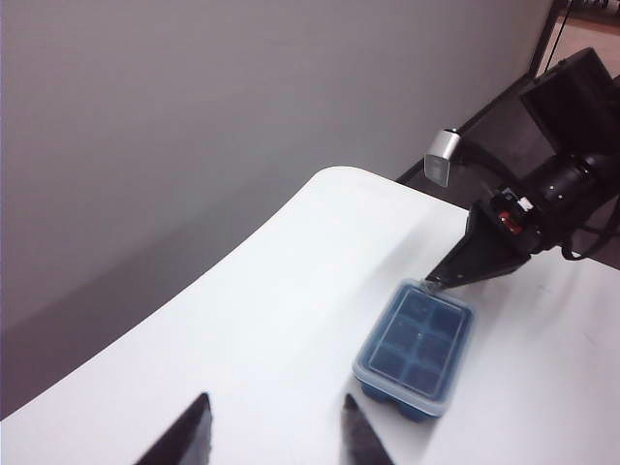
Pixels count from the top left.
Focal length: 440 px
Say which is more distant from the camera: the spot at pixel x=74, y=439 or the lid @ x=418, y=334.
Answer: Measured from the camera, the farther of the spot at pixel x=74, y=439 and the lid @ x=418, y=334 is the lid @ x=418, y=334.
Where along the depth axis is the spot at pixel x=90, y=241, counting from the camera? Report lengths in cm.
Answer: The camera is separated from the spot at pixel x=90, y=241 by 70.7 centimeters.
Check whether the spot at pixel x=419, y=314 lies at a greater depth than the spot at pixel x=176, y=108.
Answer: no
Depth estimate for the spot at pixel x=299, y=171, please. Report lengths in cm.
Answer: Seen from the camera, the spot at pixel x=299, y=171 lies at a depth of 116.9 centimeters.
